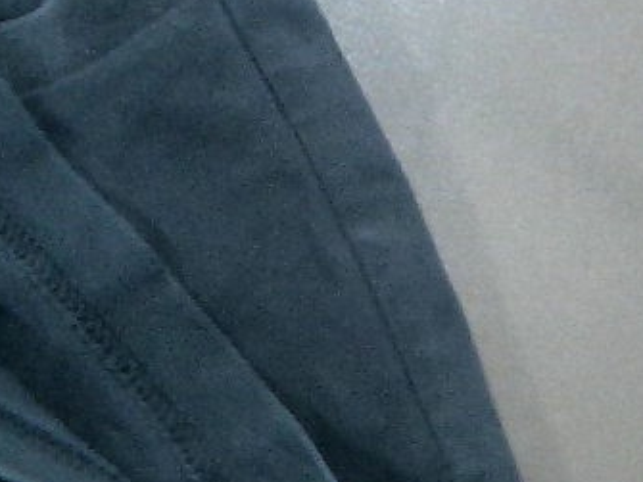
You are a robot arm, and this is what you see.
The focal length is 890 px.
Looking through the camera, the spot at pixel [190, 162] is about 17.3 centimetres away.
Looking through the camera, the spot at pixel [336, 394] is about 16.1 centimetres away.
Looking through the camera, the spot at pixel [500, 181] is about 16.8 centimetres away.
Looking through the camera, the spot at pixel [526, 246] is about 16.5 centimetres away.
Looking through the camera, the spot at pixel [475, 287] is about 16.6 centimetres away.
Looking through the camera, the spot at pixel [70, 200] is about 17.5 centimetres away.
